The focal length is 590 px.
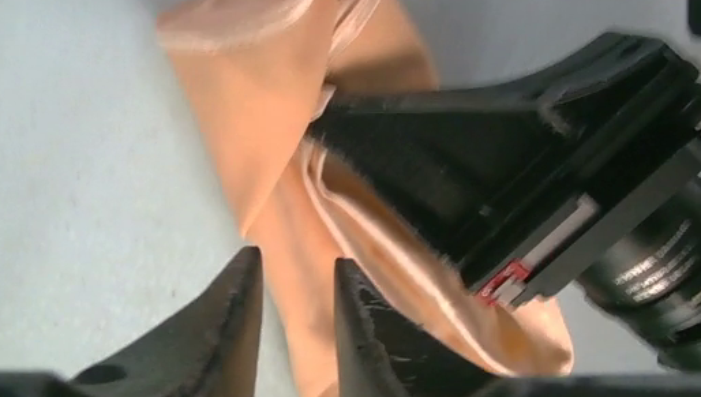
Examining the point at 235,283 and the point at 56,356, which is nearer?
the point at 235,283

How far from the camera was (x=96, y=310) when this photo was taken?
8.42 inches

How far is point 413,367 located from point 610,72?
0.149 m

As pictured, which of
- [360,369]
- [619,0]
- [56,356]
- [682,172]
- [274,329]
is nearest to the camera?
[360,369]

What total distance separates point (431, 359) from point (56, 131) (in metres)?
0.154

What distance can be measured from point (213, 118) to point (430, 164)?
0.254 ft

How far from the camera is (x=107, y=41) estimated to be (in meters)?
0.182

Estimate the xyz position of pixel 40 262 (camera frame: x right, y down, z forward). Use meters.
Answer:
(-0.109, 0.022, 0.196)

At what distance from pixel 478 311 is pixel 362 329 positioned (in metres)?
0.183

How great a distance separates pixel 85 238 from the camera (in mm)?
202

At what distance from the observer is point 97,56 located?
182 mm

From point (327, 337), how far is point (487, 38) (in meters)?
0.152

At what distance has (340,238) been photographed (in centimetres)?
23.9

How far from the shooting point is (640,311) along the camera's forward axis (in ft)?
0.717

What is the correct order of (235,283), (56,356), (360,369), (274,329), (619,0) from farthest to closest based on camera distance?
(619,0) → (274,329) → (56,356) → (235,283) → (360,369)

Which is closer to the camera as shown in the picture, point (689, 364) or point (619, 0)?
point (689, 364)

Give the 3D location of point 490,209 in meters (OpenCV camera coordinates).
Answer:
(0.048, 0.004, 0.210)

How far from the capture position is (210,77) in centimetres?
18.6

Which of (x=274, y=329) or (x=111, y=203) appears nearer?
(x=111, y=203)

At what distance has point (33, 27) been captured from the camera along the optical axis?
6.65 inches

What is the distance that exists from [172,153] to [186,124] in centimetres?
1.2

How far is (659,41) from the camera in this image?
191mm

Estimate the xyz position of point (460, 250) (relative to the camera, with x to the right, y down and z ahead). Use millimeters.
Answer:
(38, 18, 212)
